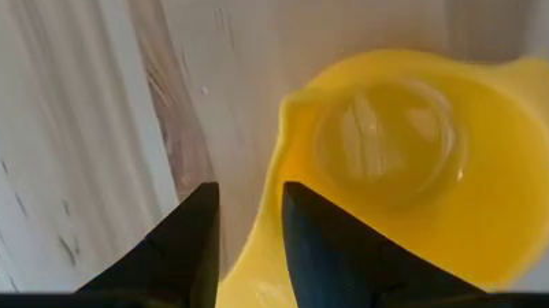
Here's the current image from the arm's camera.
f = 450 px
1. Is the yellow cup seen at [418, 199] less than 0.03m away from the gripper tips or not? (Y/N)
N
